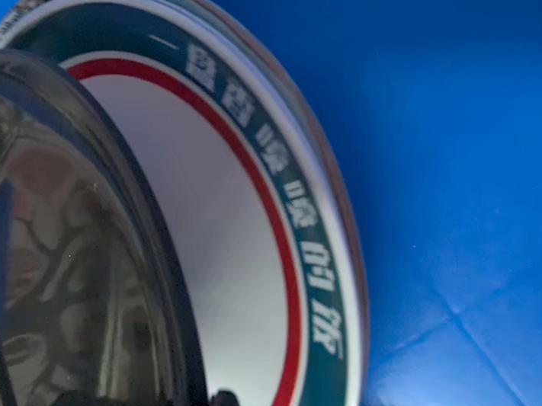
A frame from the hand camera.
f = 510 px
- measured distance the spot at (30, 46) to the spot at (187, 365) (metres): 0.141
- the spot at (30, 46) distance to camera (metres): 0.180
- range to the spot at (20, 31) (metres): 0.178
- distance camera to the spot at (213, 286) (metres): 0.167
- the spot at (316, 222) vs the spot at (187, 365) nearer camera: spot at (187, 365)
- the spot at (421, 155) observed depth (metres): 0.154
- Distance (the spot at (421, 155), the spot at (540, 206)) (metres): 0.031
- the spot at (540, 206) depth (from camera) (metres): 0.142
